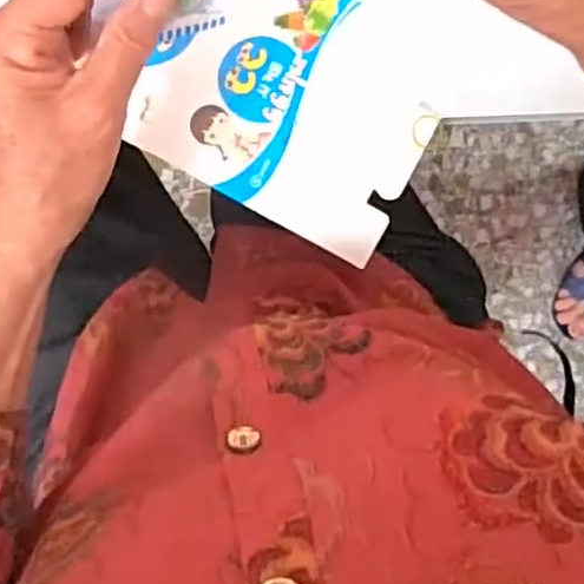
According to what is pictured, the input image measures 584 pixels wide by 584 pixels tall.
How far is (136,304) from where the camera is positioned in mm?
540

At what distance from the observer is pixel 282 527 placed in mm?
296

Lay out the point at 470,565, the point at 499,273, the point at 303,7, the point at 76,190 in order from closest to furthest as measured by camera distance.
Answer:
the point at 470,565
the point at 76,190
the point at 303,7
the point at 499,273

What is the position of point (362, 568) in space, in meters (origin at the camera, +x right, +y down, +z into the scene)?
(0.024, 0.092, 0.276)

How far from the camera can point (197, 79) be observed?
0.422 metres

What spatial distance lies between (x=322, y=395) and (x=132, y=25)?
0.614ft

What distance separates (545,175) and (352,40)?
77.7cm

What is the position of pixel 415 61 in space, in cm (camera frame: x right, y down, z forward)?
(7.3, -13.5, 42.8)

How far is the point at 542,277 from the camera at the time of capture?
3.762 feet

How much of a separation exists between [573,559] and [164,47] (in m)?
0.322

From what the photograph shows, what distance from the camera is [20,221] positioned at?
293mm

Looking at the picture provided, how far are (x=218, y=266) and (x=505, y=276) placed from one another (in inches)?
28.23

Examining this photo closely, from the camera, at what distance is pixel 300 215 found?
43.4 cm

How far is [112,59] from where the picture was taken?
0.279 metres

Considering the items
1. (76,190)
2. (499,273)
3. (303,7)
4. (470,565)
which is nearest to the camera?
(470,565)

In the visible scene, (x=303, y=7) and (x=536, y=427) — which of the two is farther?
(x=303, y=7)

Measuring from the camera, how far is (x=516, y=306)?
44.84 inches

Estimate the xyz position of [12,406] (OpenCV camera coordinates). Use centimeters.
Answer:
(-12.1, 4.8, 34.1)

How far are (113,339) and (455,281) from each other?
10.35 inches

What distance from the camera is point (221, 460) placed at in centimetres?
33.6

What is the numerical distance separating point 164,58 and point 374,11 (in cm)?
12.6

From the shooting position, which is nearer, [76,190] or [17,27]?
[17,27]
